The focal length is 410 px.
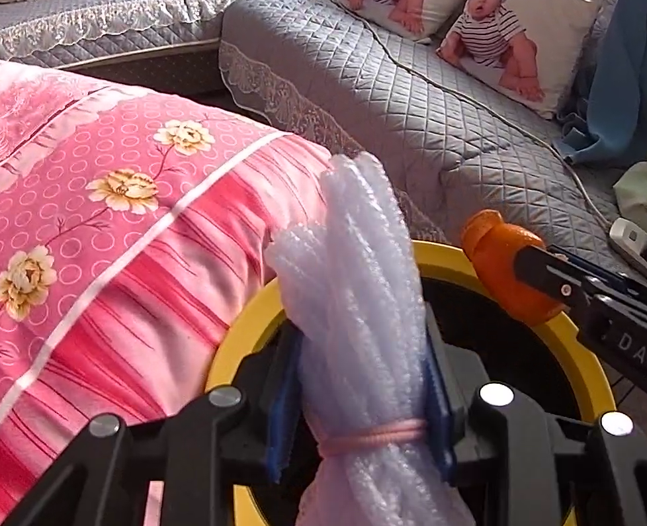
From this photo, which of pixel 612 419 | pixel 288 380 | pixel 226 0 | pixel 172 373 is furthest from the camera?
pixel 226 0

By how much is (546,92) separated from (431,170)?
0.483 metres

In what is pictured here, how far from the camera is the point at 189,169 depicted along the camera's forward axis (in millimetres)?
277

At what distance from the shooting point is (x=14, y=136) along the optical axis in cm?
28.2

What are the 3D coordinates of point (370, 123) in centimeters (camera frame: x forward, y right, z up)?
(70.2, 8.4, 25.1)

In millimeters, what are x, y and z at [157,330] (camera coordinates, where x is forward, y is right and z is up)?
(211, -92, -39)

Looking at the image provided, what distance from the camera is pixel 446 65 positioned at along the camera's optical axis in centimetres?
93.6

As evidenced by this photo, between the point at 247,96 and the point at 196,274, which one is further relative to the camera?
the point at 247,96

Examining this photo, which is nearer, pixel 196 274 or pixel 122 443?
pixel 122 443

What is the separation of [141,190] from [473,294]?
10.06 inches

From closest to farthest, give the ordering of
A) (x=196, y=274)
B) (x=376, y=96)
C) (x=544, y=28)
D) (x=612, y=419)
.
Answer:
(x=612, y=419), (x=196, y=274), (x=376, y=96), (x=544, y=28)

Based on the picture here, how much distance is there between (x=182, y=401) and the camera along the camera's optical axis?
20.8cm

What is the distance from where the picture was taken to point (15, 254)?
199 millimetres

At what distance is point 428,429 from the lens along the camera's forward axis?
0.084 metres

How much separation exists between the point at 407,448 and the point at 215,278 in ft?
0.628

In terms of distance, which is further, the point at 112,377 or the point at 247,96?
the point at 247,96

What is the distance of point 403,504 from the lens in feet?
0.249

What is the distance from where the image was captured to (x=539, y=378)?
0.931ft

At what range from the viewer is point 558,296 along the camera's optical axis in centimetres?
16.2

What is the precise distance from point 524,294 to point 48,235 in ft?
0.908

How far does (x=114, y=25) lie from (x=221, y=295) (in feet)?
3.878

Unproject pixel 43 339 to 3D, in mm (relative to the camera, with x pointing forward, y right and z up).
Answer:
(170, -143, -43)

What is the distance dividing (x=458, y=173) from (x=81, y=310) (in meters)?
0.566
